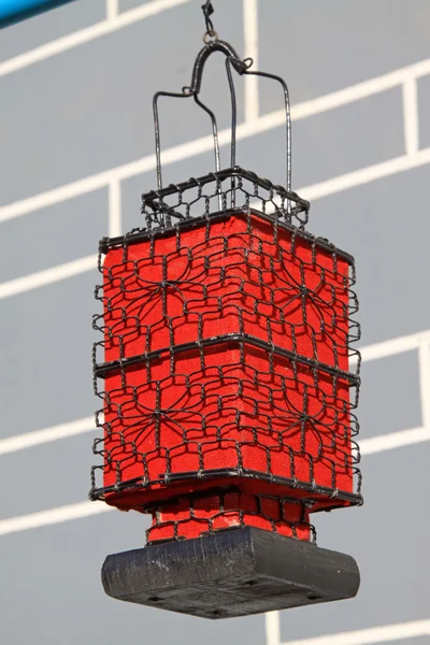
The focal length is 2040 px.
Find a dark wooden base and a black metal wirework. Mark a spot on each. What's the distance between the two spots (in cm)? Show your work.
Dark wooden base: pixel (231, 574), depth: about 130.5 cm
Black metal wirework: pixel (242, 302), depth: about 134.9 cm
Offset in the image plane: about 17.5 cm
Depth offset = 134.9 - 130.5 = 4.4 cm
Total distance = sqrt(offset in the image plane^2 + depth offset^2) = sqrt(17.5^2 + 4.4^2) = 18.0 cm
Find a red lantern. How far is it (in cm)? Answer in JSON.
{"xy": [228, 392], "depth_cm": 133.2}
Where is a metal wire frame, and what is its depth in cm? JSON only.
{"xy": [200, 216], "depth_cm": 136.6}
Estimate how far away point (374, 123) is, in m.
1.85
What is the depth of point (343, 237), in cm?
184.3
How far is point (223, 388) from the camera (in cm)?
133.5
